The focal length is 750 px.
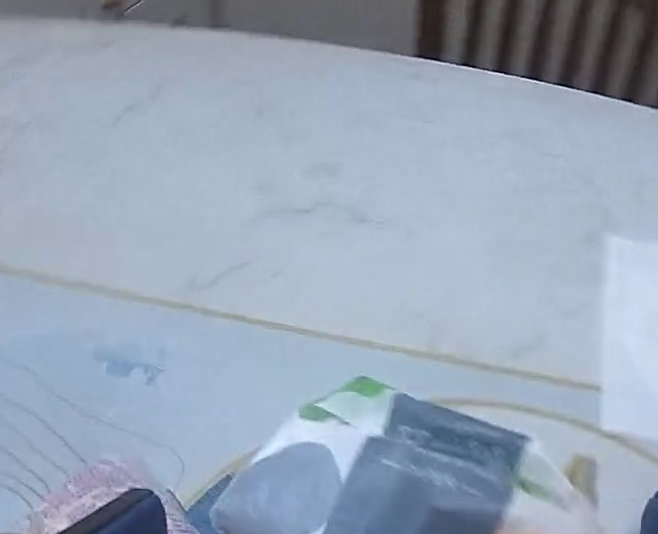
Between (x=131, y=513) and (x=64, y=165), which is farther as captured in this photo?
(x=64, y=165)

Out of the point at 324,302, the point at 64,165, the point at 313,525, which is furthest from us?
the point at 64,165

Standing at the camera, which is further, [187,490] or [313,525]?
[187,490]

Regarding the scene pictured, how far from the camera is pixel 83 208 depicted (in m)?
0.410

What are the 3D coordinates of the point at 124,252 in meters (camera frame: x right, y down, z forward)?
(-0.107, -0.008, 0.381)

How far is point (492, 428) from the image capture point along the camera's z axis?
0.212 m

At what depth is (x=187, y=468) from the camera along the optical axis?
0.280 meters

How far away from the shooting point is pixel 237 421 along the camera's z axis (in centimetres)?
29.9

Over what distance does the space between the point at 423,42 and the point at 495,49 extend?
4.63 inches

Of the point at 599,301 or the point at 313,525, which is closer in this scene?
the point at 313,525

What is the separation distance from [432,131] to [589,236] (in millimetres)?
133

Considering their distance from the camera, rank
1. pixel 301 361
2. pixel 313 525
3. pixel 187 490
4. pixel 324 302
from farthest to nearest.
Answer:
pixel 324 302 → pixel 301 361 → pixel 187 490 → pixel 313 525

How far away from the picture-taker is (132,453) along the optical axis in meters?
0.284

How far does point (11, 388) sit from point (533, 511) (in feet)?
0.753

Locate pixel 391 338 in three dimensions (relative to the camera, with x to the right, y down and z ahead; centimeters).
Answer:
(2.8, 3.2, 33.6)

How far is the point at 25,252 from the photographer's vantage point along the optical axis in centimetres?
38.0

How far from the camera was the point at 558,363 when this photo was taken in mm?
325

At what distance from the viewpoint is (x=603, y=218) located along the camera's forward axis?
411 mm

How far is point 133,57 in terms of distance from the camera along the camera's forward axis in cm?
56.3

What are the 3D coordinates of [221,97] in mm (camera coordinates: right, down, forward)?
(-75, -118, 509)

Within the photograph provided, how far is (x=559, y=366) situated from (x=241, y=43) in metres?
0.382

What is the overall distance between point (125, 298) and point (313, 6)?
971 mm

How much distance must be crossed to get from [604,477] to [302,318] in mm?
152
